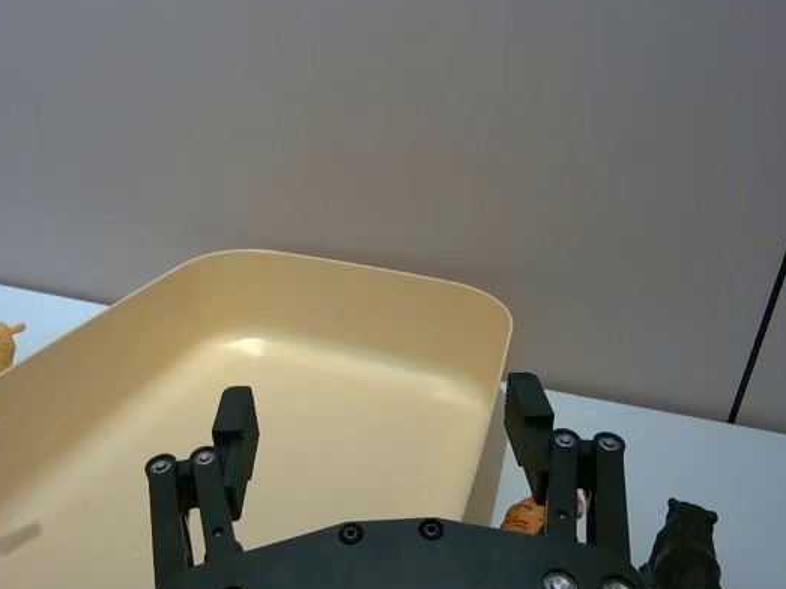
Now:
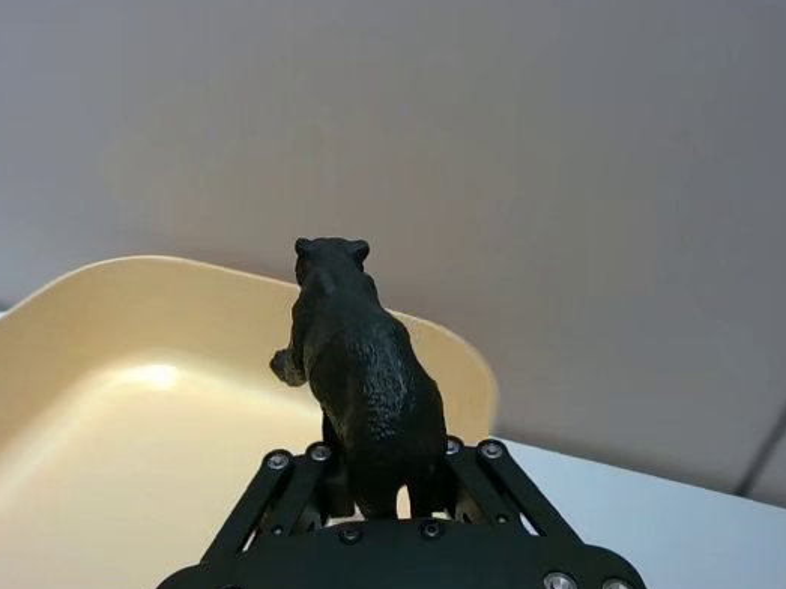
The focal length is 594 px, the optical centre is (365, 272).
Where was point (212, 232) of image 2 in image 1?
[296, 227]
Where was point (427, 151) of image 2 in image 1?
[454, 150]
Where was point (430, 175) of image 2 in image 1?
[457, 168]
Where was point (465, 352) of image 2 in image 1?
[491, 300]
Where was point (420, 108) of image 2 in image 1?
[447, 119]
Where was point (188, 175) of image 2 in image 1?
[279, 183]
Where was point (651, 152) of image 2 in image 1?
[614, 137]
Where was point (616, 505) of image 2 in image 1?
[624, 428]
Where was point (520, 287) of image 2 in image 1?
[531, 251]
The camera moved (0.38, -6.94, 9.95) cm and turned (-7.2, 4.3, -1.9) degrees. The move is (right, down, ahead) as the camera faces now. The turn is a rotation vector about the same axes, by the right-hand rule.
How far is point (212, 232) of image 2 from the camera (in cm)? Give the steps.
Match in image 1: (296, 227)
Lens distortion: small
With the camera's turn undone = (296, 227) rotated by (7.2, -4.3, 1.9) degrees = (251, 147)
Parallax in y = 147 - 232 = -85 px
Pixels from centre = 147 - 272 = -125 px
Depth = (focal length * move down - pixels from centre * move ahead) / parallax = (594 * (-6.94) - (-125) * 9.95) / (-85) = (-4122.36 - (-1243.75)) / (-85) = -2878.61 / (-85) = 33.9 cm
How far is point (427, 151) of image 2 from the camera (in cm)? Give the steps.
Match in image 1: (454, 150)
Lens distortion: small
With the camera's turn undone = (454, 150) rotated by (7.2, -4.3, 1.9) degrees = (416, 74)
Parallax in y = 74 - 151 = -77 px
Pixels from centre = 74 - 272 = -198 px
Depth = (focal length * move down - pixels from centre * move ahead) / parallax = (594 * (-6.94) - (-198) * 9.95) / (-77) = (-4122.36 - (-1970.1)) / (-77) = -2152.26 / (-77) = 28.0 cm
